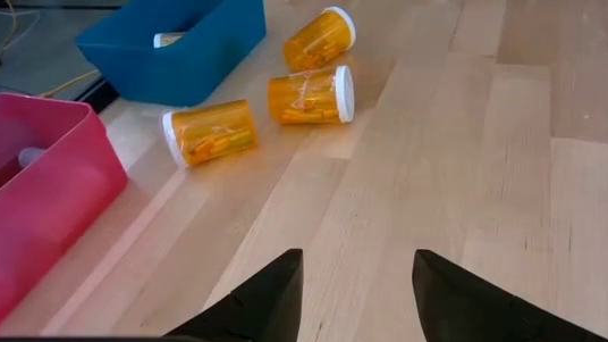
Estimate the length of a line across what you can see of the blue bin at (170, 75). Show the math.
Real size: about 16.9 cm
Opposite edges: (83, 53), (248, 53)
Size in pixels = 248 - 83 = 165 px
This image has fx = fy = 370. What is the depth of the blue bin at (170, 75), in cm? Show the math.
Distance from the camera = focal length * real size / size in pixels = 370 * 16.9 / 165 = 37.9 cm
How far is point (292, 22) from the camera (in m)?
0.49
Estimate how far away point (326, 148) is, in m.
0.31
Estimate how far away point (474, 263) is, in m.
0.22
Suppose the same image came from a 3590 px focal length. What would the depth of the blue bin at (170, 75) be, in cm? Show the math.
Distance from the camera = focal length * real size / size in pixels = 3590 * 16.9 / 165 = 367.7 cm
